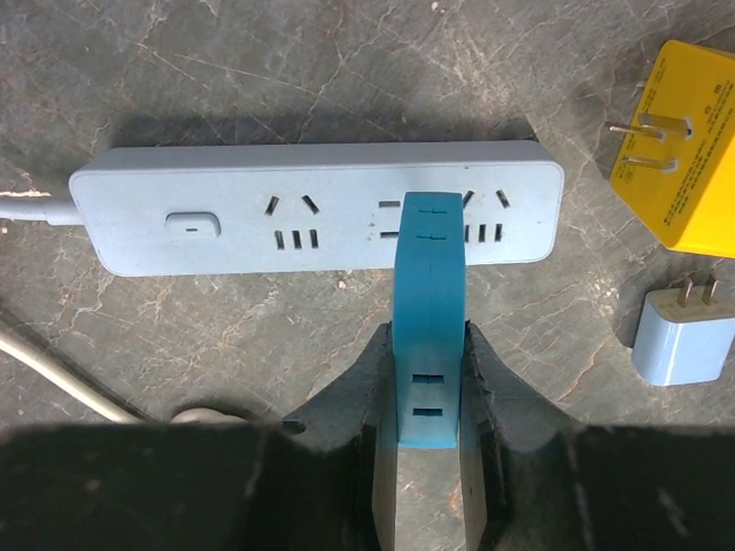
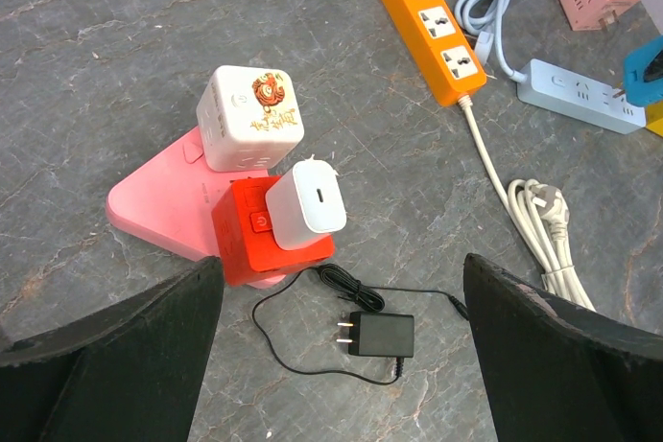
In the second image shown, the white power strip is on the right.
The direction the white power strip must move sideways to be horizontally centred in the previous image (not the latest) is right.
